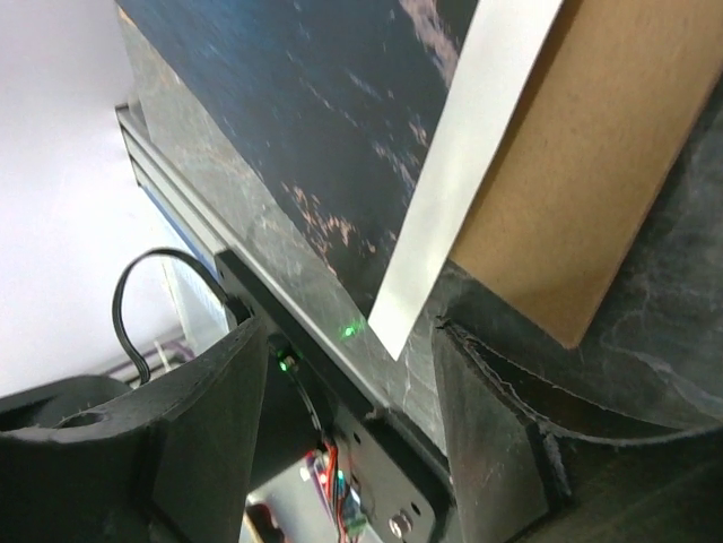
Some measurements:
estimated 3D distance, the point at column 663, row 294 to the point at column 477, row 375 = 4 cm.
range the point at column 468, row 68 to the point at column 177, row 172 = 28 cm.
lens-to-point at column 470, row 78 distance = 10 cm.
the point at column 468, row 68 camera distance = 10 cm.
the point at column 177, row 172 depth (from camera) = 34 cm.
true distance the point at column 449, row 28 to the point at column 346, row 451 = 20 cm.
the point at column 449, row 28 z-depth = 10 cm.
